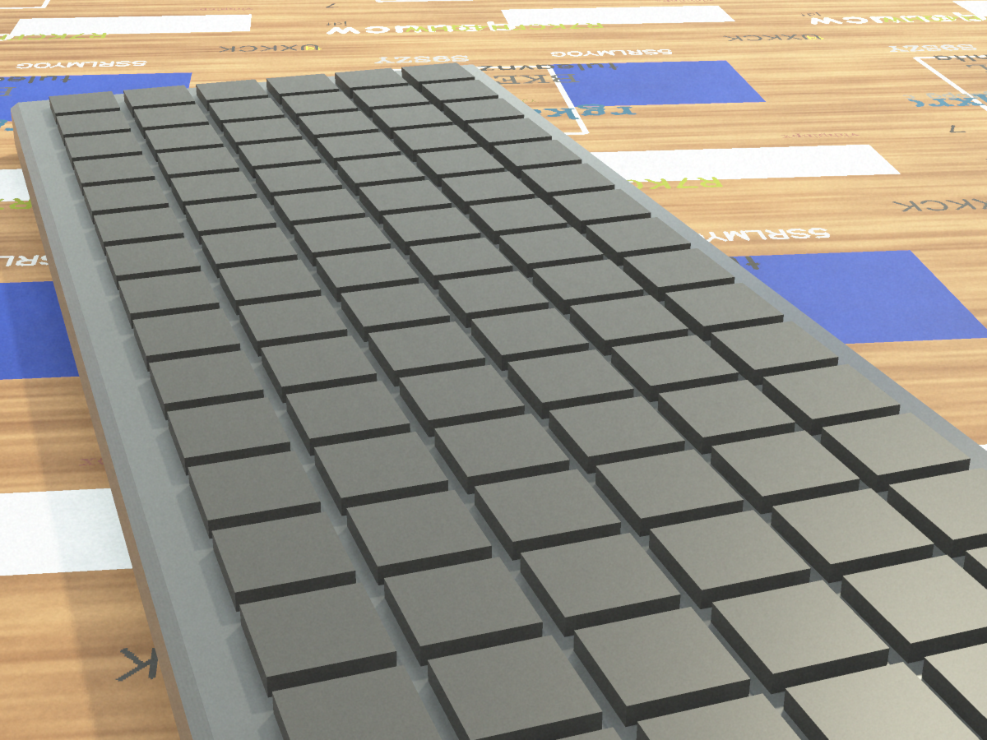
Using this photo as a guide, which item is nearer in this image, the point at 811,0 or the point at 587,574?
the point at 587,574

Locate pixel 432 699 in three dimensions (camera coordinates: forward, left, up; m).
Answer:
(0.189, 0.007, -0.039)

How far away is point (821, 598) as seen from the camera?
0.669 ft

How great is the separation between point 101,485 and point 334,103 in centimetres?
17.1

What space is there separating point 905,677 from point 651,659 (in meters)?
0.030

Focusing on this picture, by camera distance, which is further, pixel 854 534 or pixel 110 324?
pixel 110 324

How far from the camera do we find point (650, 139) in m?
0.439

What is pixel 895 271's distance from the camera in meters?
0.351

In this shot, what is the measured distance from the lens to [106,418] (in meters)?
0.257

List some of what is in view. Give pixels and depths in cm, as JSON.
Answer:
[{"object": "keyboard", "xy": [485, 434], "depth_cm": 24.4}]

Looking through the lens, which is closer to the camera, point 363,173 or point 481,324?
point 481,324

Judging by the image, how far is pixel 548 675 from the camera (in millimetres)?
189

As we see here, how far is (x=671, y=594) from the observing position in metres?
0.204

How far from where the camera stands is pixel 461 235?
1.057 ft

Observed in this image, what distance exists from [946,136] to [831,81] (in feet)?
0.199

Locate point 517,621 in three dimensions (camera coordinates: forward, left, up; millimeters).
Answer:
(199, -3, -31)

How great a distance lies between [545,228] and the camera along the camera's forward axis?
32.8 centimetres

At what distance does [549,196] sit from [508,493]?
0.132 meters
